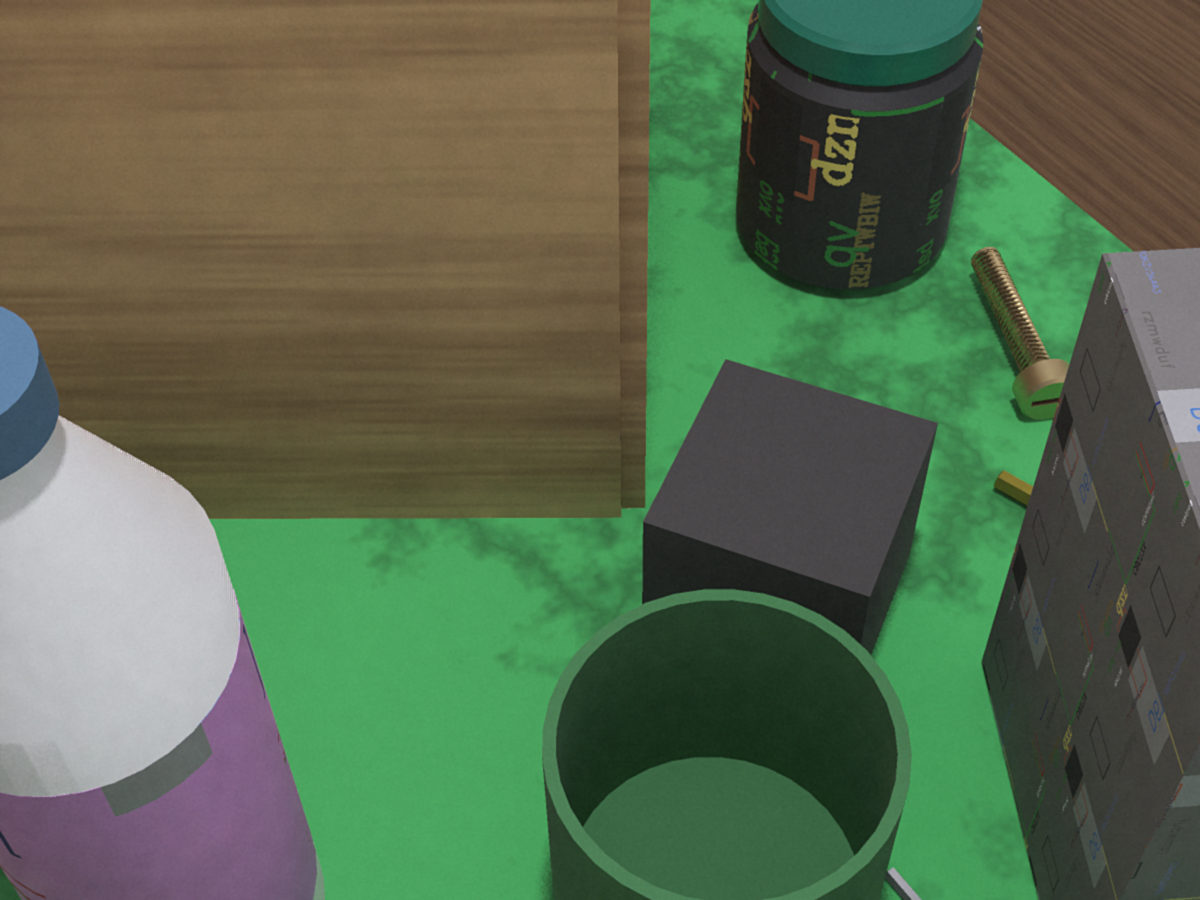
viewer distance to the block seen at 790,499: 17 inches.
closer to camera (point 741,50 vs the bolt seen at 1020,338): The bolt seen at 1020,338.
the bolt seen at 1020,338–the block seen at 790,499 distance: 5 inches.
